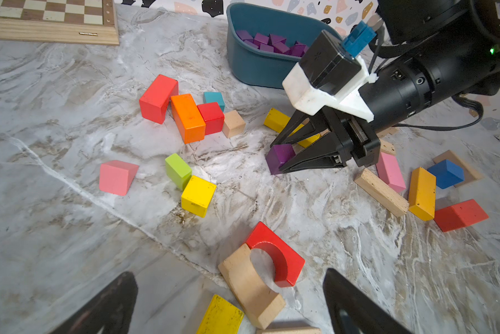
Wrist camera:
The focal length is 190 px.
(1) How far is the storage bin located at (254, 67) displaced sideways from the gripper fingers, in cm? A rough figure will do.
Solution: right by 4 cm
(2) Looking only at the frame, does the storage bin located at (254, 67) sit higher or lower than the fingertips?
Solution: higher
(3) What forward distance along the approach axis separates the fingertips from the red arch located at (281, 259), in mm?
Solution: 70 mm
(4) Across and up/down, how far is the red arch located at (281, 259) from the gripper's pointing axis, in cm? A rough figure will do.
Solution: right by 5 cm / down by 7 cm
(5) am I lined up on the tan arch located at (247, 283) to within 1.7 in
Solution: no
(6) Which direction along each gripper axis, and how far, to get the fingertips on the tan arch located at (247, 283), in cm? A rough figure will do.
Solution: right by 2 cm / down by 8 cm / forward by 6 cm
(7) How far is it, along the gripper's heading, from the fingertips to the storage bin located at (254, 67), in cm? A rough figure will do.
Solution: 30 cm
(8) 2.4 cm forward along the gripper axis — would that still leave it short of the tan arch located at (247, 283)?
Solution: yes
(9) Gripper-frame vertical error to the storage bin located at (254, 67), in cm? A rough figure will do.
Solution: up by 10 cm
